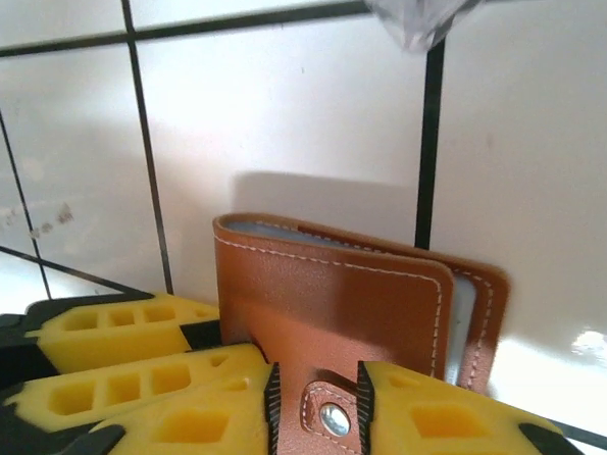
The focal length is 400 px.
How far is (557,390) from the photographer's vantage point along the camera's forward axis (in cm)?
9.7

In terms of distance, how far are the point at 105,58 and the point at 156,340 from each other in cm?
10.0

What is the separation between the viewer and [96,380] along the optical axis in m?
0.106

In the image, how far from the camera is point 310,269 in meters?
0.104

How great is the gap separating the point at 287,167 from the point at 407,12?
5.0 cm

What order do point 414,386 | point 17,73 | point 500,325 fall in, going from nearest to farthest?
point 414,386
point 500,325
point 17,73

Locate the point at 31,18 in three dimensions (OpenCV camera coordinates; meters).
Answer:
(-0.105, -0.080, 0.157)

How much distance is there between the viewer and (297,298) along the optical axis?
10.9 centimetres

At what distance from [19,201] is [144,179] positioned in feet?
0.330

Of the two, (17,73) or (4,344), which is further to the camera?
(17,73)

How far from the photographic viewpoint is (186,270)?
0.156 m

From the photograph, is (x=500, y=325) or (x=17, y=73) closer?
(x=500, y=325)

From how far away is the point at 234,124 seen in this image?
0.404 feet

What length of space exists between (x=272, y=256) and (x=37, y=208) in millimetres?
153

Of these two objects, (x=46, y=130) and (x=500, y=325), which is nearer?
(x=500, y=325)

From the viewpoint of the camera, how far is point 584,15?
0.075 m

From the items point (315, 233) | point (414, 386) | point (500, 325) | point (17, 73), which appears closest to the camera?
point (414, 386)

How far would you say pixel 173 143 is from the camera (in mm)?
138

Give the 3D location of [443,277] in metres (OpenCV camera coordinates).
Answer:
(0.030, 0.011, 0.087)

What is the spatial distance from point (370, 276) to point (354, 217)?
22 millimetres

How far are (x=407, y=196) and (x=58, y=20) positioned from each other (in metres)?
0.143

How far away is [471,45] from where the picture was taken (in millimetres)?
85

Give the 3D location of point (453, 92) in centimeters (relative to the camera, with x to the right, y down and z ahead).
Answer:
(3.4, -3.0, 9.0)
